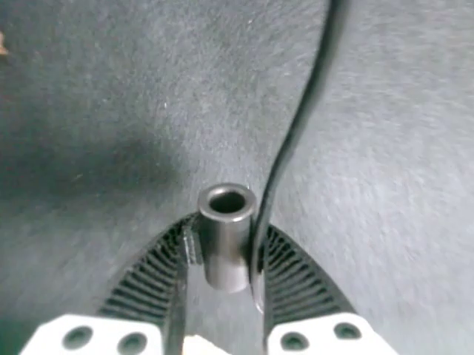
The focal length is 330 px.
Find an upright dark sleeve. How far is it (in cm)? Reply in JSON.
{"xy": [226, 237], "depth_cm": 10.9}
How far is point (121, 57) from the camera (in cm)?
16.5
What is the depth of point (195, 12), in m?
0.16
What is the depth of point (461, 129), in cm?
18.0
